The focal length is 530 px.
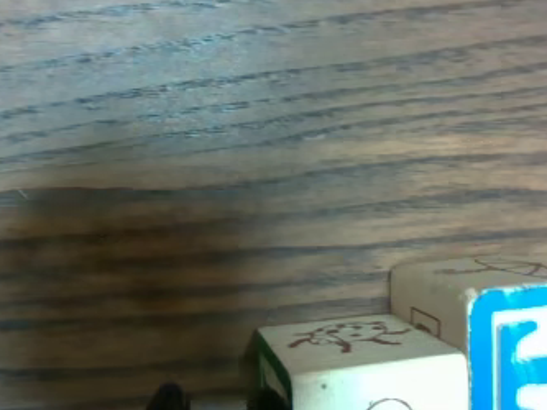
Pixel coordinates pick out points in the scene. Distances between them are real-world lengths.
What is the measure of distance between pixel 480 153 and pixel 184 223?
68 millimetres

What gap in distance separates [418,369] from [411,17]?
0.075m

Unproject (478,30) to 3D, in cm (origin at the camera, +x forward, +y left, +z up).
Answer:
(12.3, -4.5, 3.9)

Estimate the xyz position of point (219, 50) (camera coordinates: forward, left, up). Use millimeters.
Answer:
(110, 11, 32)

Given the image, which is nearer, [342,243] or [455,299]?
[455,299]

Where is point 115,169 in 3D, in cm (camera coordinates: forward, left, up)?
(10.6, 3.2, 0.7)

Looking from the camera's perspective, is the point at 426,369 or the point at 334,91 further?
the point at 334,91

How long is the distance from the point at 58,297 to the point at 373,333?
0.207ft

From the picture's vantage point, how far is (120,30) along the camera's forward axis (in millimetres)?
105

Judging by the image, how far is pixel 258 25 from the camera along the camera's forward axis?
11.2 centimetres

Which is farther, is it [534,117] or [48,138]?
[534,117]

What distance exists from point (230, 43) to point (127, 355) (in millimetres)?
68

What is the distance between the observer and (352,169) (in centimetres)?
11.7

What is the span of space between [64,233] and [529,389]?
90 mm

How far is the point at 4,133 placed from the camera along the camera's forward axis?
0.101m

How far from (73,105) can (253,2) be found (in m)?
0.043

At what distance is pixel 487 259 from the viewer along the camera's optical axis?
0.119 metres

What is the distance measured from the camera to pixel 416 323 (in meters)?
0.108

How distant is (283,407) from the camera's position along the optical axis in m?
0.082

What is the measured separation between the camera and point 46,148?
102 mm

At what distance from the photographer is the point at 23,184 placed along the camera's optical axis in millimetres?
102
